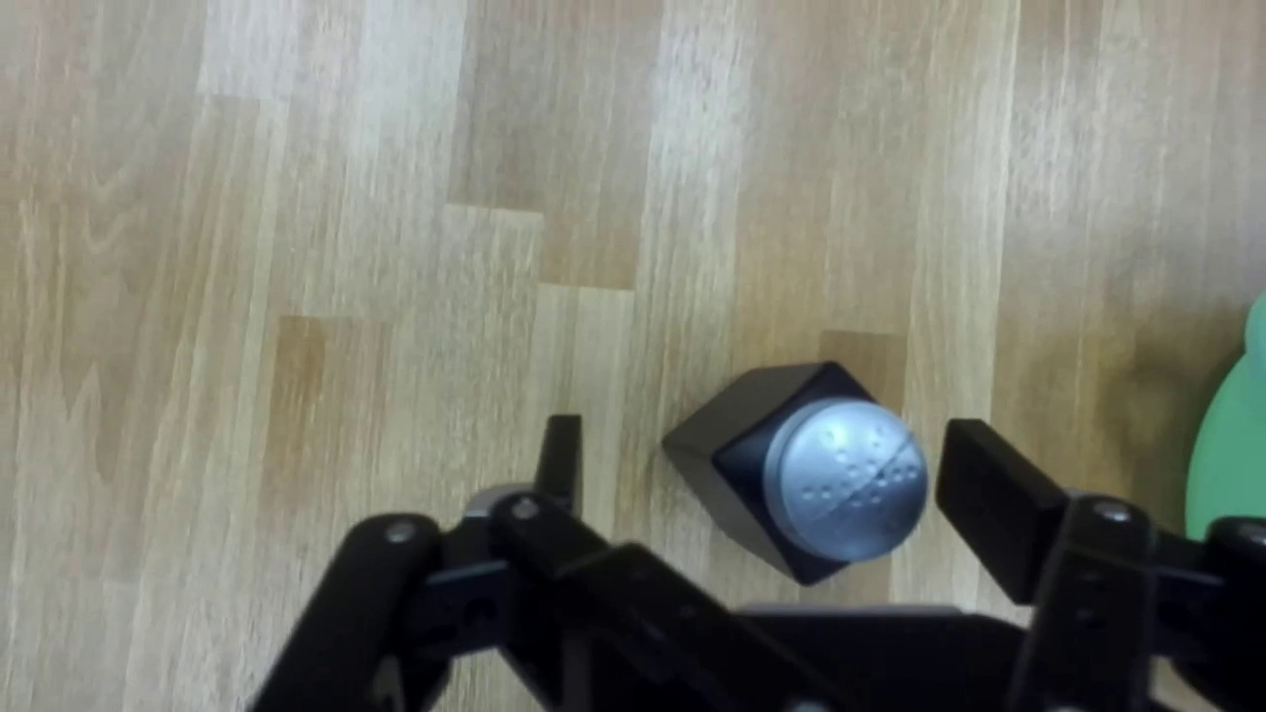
I need the width of the silver lid.
A: 3 cm
B: 6 cm
=> A
depth from camera for the silver lid
A: 19 cm
B: 13 cm
=> B
